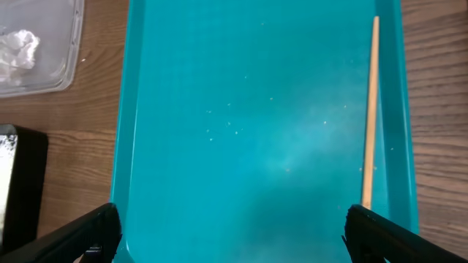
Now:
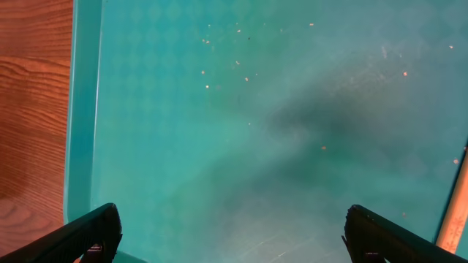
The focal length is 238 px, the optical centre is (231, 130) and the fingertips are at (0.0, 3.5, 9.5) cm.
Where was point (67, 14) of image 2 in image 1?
[111, 99]
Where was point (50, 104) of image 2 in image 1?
[94, 161]
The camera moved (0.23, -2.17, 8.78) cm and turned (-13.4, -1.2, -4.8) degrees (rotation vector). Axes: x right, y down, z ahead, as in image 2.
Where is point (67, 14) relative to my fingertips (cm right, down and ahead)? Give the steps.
In image 1: (111, 99)
Lens distortion: small
Without the rotation = (111, 99) rotated by (13.4, 1.2, 4.8) degrees = (115, 30)
Shift in x = 115 - 67 = 48 px
Pixels from centre = 115 - 231 = -116 px
Depth = (focal length × move right - pixels from centre × move ahead) / shift = (238 × 0.23 - (-116) × 8.78) / 48 = (54.74 - (-1018.48)) / 48 = 1073.22 / 48 = 22.4 cm
Right of the camera ≈ -15.7 cm
Down from the camera ≈ -11.1 cm
Offset = (right, down, depth) - fingertips = (-15.7, -11.1, 22.4) - (0.0, 3.5, 9.5) = (-15.7, -14.6, 12.9) cm
Between the fingers? no
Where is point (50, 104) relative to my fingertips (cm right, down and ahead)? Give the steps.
In image 1: (94, 161)
Lens distortion: small
Without the rotation = (94, 161) rotated by (13.4, 1.2, 4.8) degrees = (100, 94)
Shift in x = 100 - 50 = 50 px
Pixels from centre = 100 - 231 = -131 px
Depth = (focal length × move right - pixels from centre × move ahead) / shift = (238 × 0.23 - (-131) × 8.78) / 50 = (54.74 - (-1150.18)) / 50 = 1204.92 / 50 = 24.1 cm
Right of the camera ≈ -18.7 cm
Down from the camera ≈ -2.7 cm
Offset = (right, down, depth) - fingertips = (-18.7, -2.7, 24.1) - (0.0, 3.5, 9.5) = (-18.7, -6.2, 14.6) cm
Between the fingers? no
